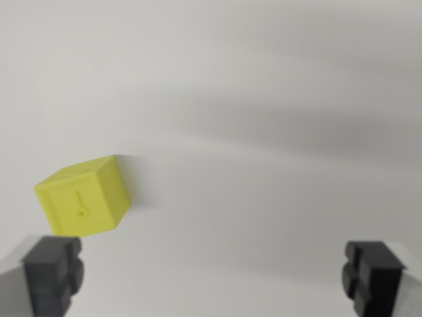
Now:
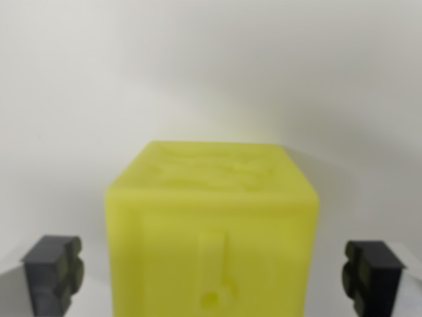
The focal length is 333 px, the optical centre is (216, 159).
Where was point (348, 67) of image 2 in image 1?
[122, 117]
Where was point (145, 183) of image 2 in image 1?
[45, 182]
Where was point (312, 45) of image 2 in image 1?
[105, 113]
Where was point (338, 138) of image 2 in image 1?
[131, 144]
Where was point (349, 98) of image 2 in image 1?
[128, 128]
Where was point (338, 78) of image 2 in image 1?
[120, 122]
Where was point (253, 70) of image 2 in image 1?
[87, 129]
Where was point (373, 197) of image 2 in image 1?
[157, 163]
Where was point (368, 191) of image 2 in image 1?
[154, 161]
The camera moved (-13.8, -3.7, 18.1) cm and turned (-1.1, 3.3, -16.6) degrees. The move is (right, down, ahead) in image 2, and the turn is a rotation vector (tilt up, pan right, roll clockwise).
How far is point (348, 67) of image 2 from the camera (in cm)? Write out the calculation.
Match in image 1: (122, 117)
Lens distortion: small
With the camera's turn undone = (122, 117) rotated by (1.1, -3.3, 16.6) degrees = (118, 81)
Disparity in x = 118 − 348 = -230 px
Pixels from centre = 118 − 216 = -98 px
Depth = (focal length × move right − pixels from centre × move ahead) / disparity = (333 × (-13.8) − (-98) × 18.1) / (-230) = (-4595.4 − (-1773.8)) / (-230) = -2821.6 / (-230) = 12.3 cm
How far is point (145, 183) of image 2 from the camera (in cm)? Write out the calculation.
Match in image 1: (45, 182)
Lens distortion: small
With the camera's turn undone = (45, 182) rotated by (1.1, -3.3, 16.6) degrees = (22, 122)
Disparity in x = 22 − 145 = -123 px
Pixels from centre = 22 − 216 = -194 px
Depth = (focal length × move right − pixels from centre × move ahead) / disparity = (333 × (-13.8) − (-194) × 18.1) / (-123) = (-4595.4 − (-3511.4)) / (-123) = -1084 / (-123) = 8.8 cm
